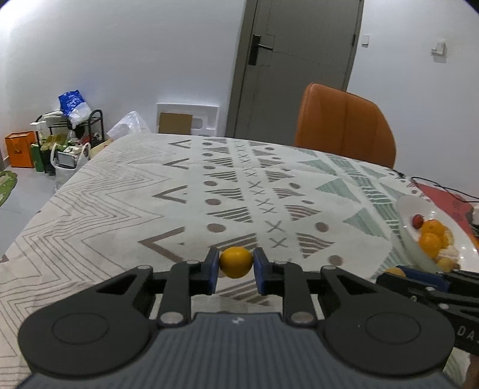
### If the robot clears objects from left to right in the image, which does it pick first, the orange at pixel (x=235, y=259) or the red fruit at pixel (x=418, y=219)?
the orange

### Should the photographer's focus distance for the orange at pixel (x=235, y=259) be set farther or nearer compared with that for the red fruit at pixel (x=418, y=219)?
nearer

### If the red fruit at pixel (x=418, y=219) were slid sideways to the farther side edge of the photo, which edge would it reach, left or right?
left

